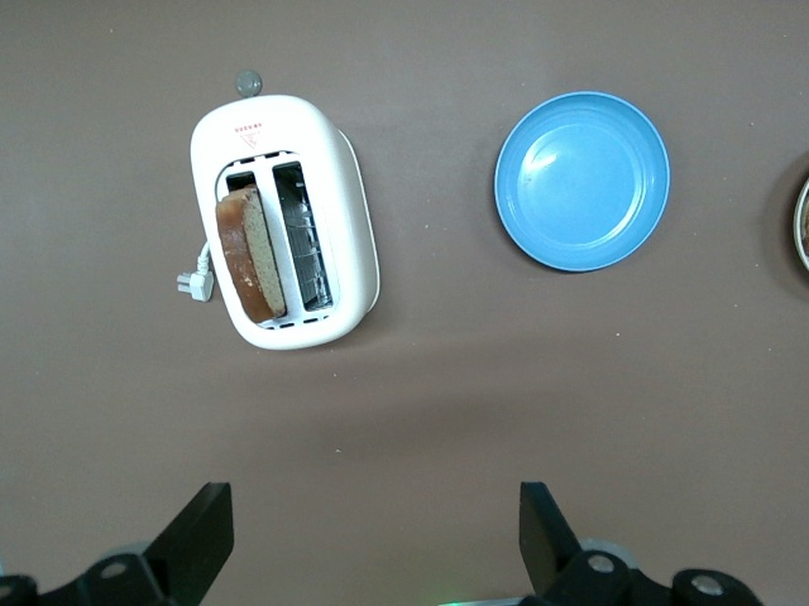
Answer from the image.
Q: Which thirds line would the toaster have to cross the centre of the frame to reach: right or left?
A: right
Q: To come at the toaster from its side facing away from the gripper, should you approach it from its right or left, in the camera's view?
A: left
